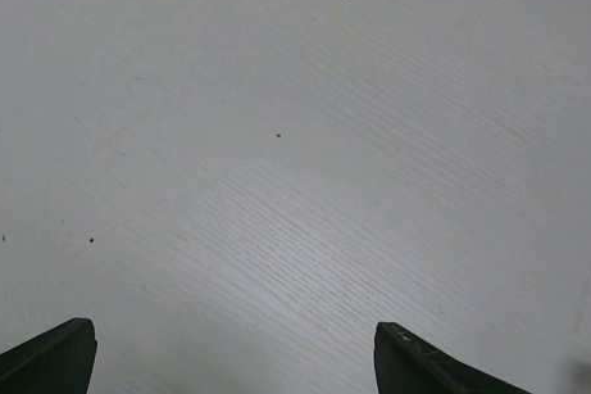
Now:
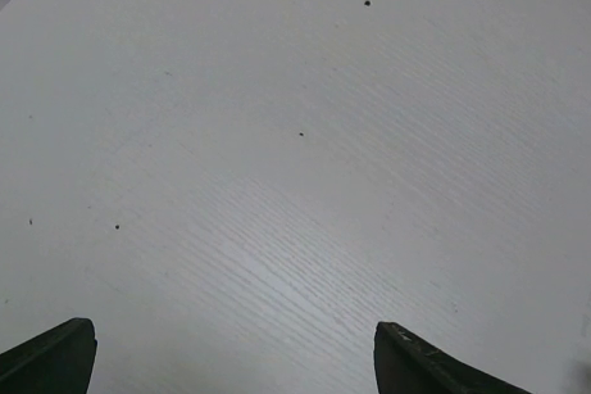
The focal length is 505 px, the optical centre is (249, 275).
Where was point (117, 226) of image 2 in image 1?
[91, 239]
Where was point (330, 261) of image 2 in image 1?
[311, 265]
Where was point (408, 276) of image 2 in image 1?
[392, 278]
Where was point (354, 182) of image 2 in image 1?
[334, 183]
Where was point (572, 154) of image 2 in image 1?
[563, 143]
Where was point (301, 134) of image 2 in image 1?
[278, 135]
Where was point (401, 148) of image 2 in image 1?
[383, 145]
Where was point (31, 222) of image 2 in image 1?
[4, 239]
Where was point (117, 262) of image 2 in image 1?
[92, 276]
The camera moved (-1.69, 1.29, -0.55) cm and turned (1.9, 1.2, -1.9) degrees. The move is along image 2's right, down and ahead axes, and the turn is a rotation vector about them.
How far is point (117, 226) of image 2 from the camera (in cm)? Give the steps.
Same point in image 1: (91, 239)
Lens distortion: small
Corrected for the turn = (91, 239) rotated by (-1.9, -1.2, 1.9) degrees = (81, 250)
Parallax in x = 81 - 117 = -36 px
Pixels from centre = 81 - 249 = -168 px
Depth = (focal length × move right - pixels from centre × move ahead) / parallax = (505 × (-1.69) - (-168) × (-0.55)) / (-36) = (-853.45 - 92.4) / (-36) = -945.85 / (-36) = 26.3 cm
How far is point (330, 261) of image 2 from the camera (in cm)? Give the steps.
Same point in image 1: (311, 265)
Lens distortion: small
Corrected for the turn = (311, 265) rotated by (-1.9, -1.2, 1.9) degrees = (300, 284)
Parallax in x = 300 - 330 = -30 px
Pixels from centre = 300 - 249 = 51 px
Depth = (focal length × move right - pixels from centre × move ahead) / parallax = (505 × (-1.69) - 51 × (-0.55)) / (-30) = (-853.45 - (-28.05)) / (-30) = -825.4 / (-30) = 27.5 cm
